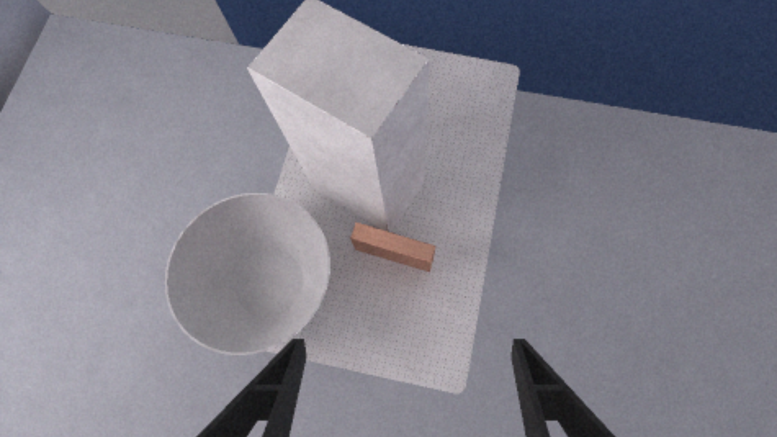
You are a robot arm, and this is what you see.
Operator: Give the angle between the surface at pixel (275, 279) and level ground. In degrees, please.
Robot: approx. 0 degrees
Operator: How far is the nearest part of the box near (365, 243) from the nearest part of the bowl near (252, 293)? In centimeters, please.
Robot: approx. 2.8cm
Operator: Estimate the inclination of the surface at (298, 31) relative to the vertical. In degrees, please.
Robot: approx. 90 degrees
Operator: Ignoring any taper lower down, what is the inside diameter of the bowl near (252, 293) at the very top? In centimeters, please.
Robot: approx. 16.1cm
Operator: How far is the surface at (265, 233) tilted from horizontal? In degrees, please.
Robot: approx. 53 degrees
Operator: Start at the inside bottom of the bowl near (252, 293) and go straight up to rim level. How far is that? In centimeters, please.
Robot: approx. 7.5cm
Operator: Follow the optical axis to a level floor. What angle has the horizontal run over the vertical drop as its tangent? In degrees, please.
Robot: approx. 18 degrees
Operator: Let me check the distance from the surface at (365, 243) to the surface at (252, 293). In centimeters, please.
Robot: approx. 15.0cm
